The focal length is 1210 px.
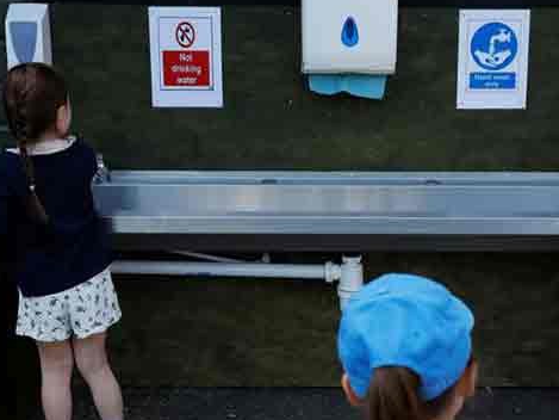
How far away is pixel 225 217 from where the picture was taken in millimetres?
4328

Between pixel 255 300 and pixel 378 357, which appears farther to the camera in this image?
pixel 255 300

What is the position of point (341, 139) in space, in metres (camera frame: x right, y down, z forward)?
(0.24, -0.28, 4.74)

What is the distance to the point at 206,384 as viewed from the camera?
5.08 metres

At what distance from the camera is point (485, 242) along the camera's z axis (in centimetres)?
435

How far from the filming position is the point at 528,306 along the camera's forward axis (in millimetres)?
4934

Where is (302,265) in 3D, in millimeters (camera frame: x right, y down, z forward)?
(91, 222, 4834)

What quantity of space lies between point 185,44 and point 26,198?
102cm

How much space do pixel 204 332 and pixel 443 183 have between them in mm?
1172

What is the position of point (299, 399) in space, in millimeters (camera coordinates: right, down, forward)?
(83, 786, 4996)

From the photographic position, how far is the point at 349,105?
15.4 feet

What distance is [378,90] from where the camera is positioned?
4.59 meters

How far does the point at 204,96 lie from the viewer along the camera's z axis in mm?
4726

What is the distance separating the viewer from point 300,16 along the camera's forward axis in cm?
460

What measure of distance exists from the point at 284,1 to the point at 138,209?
967mm

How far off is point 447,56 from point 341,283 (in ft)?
3.16

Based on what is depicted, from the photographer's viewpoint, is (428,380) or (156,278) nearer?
(428,380)

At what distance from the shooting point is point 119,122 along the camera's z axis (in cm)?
476

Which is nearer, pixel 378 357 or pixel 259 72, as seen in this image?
pixel 378 357

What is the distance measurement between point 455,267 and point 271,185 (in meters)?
0.84

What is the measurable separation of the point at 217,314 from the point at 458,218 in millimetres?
1196
